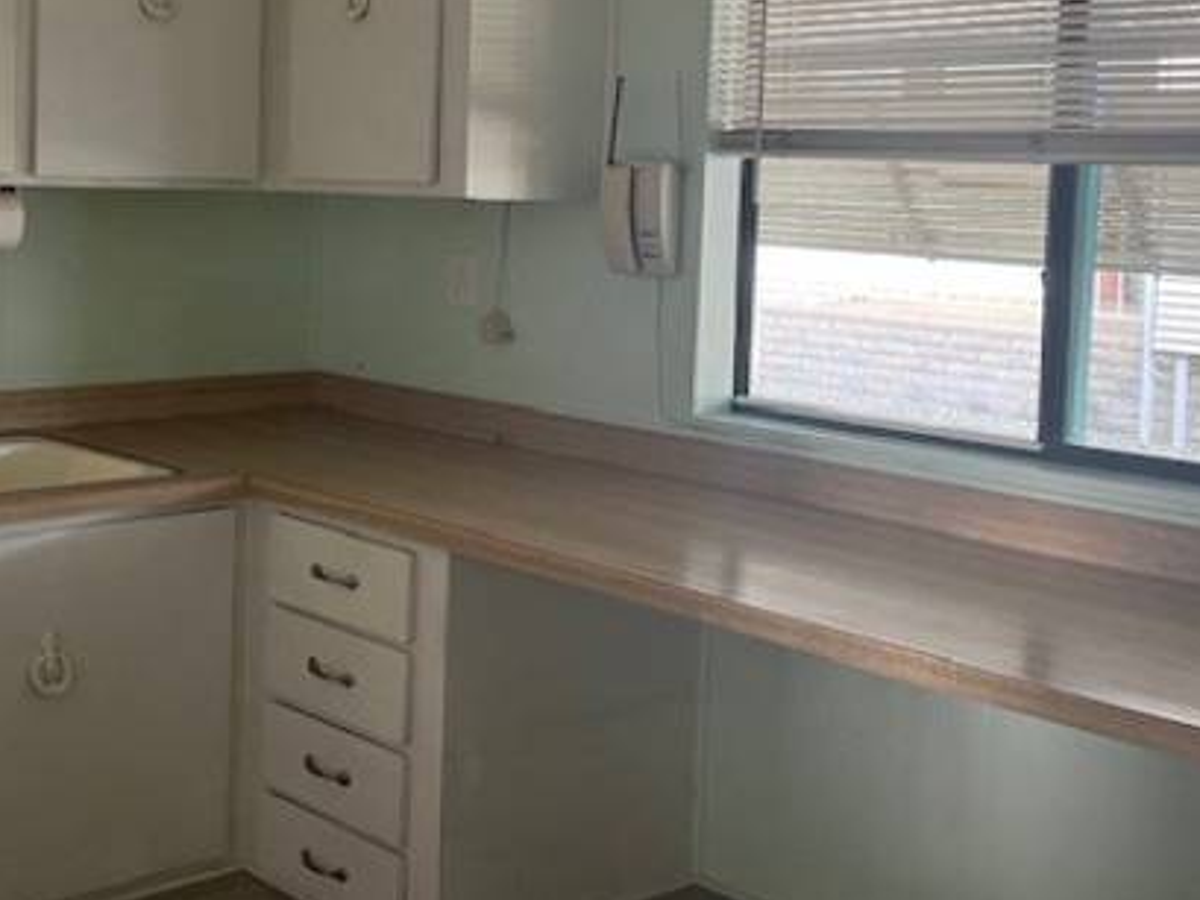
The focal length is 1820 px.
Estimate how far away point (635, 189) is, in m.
3.234
